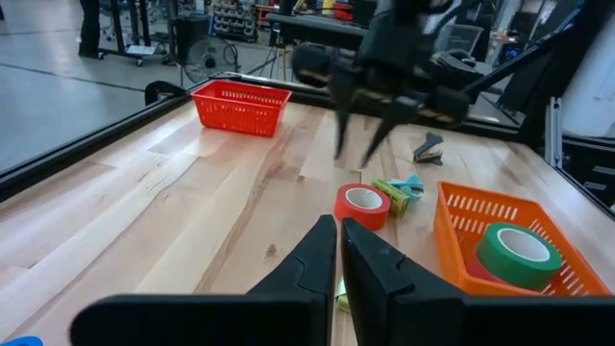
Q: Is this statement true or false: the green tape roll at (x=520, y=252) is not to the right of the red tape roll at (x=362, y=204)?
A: false
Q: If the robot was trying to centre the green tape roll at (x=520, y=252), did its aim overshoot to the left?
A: yes
